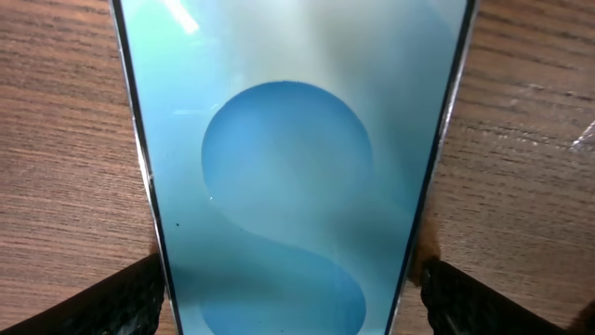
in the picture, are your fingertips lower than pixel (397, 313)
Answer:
no
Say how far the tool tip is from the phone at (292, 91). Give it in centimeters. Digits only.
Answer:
5.8
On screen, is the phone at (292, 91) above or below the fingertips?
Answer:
above
